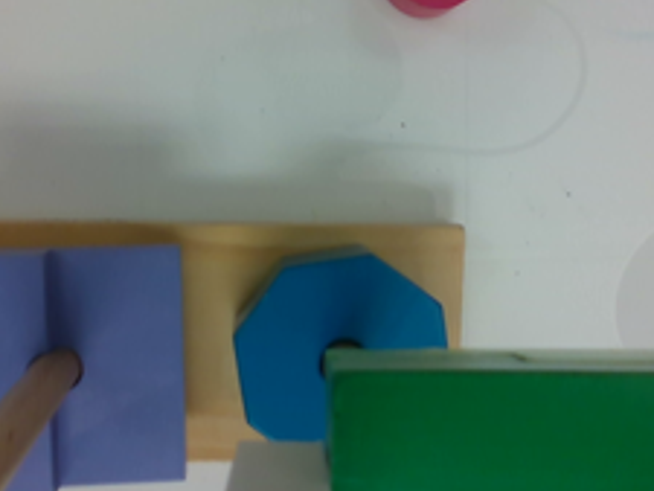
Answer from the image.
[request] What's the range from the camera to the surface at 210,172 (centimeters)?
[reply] 32.5 cm or so.
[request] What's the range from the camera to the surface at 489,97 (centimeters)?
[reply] 33.2 cm or so.
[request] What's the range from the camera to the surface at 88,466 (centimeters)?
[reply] 28.3 cm or so.
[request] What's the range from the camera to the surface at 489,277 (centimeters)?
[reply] 33.9 cm or so.
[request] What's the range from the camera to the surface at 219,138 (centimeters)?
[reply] 32.4 cm or so.
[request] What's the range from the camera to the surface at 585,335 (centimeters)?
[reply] 34.4 cm or so.
